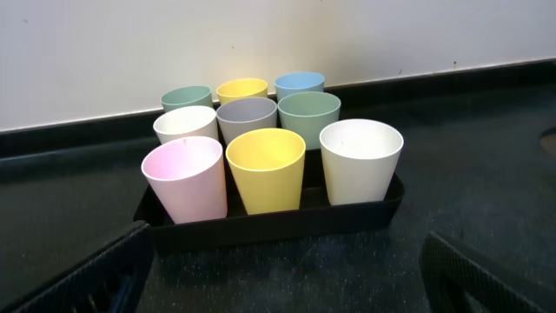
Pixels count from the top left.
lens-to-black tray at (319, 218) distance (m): 0.268
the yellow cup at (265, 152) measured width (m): 0.062
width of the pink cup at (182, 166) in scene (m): 0.066
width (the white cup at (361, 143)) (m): 0.065
